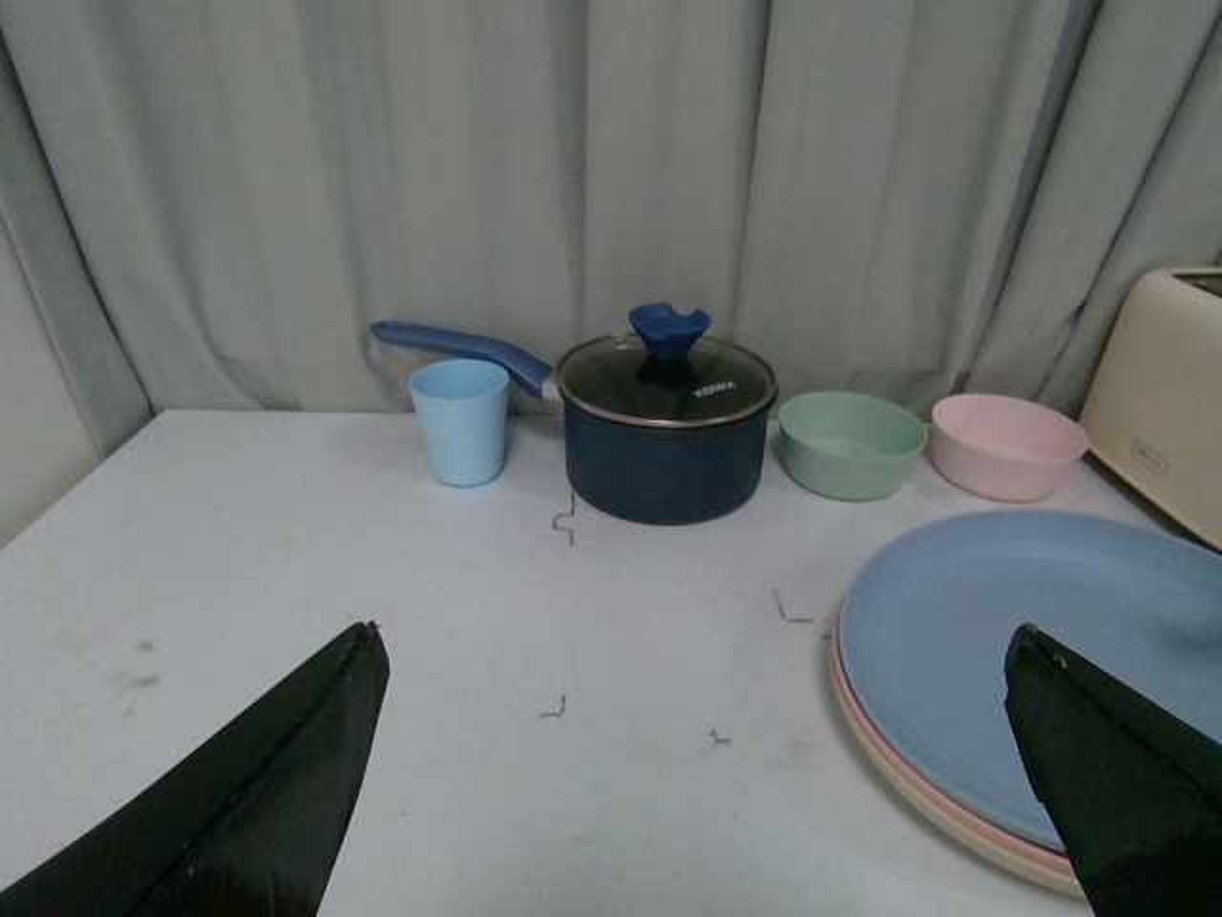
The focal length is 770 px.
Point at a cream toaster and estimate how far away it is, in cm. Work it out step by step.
Location: (1169, 392)
Opposite edges: (1150, 272), (1150, 503)
Apparent size = 503 - 272 = 231 px
Physical size ~ 18.3 cm
Depth = focal length * physical size / apparent size = 770 * 18.3 / 231 = 61.0 cm
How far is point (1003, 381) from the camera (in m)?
0.678
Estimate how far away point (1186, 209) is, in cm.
58.1
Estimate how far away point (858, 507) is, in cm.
59.6
